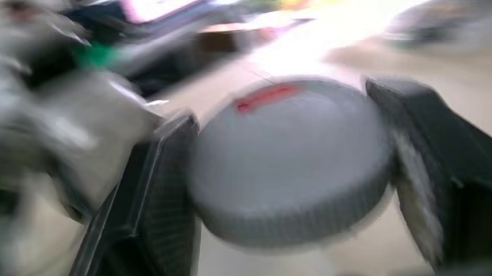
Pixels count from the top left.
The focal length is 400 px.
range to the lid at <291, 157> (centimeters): 8
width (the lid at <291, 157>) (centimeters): 4
